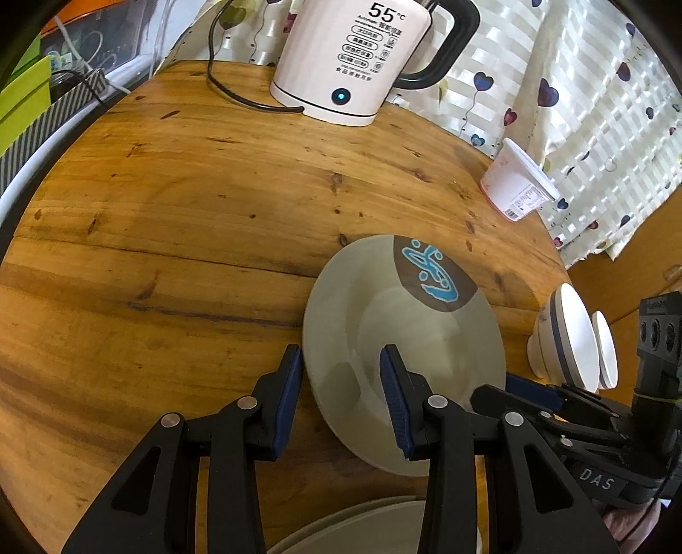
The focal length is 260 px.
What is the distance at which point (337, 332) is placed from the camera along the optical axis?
128 mm

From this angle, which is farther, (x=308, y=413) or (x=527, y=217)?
(x=527, y=217)

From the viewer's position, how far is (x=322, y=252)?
0.542 ft

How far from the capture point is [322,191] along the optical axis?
0.192 meters

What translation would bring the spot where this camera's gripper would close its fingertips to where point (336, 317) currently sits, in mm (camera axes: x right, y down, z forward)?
(-1, -19, 0)

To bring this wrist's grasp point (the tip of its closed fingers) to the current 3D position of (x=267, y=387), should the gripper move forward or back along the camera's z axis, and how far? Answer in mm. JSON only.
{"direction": "back", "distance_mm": 43}

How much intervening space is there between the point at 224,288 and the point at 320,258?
0.062m

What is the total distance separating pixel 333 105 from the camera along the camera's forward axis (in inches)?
9.28

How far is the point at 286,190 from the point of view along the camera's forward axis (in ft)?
0.589

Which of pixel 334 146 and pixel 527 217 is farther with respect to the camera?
pixel 527 217

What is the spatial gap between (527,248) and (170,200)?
1.403 feet

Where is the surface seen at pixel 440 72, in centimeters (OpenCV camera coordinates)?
(13.4, -28.3, 24.2)

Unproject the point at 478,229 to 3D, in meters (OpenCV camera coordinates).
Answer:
(0.159, -0.063, 0.265)

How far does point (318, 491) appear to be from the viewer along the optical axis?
0.328 feet

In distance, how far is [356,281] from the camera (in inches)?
5.78

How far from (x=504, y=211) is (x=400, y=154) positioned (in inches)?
7.03

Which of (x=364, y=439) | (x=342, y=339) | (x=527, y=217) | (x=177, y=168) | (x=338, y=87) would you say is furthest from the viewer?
(x=527, y=217)

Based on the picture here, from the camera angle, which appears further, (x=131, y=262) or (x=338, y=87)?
(x=338, y=87)

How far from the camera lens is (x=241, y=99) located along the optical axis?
8.03 inches

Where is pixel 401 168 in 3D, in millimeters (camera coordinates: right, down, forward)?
(68, -127, 258)

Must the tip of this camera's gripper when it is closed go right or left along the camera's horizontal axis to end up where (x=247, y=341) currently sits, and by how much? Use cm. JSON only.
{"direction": "left", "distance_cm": 4.5}

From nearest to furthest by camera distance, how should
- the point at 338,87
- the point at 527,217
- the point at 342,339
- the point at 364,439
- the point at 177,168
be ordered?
the point at 364,439 < the point at 342,339 < the point at 177,168 < the point at 338,87 < the point at 527,217

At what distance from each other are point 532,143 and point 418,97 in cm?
28.5

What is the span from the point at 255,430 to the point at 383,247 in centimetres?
13.0

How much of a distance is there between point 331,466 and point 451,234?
8.64 inches

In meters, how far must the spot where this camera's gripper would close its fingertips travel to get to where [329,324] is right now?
0.017

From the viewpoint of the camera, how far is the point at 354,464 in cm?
11.3
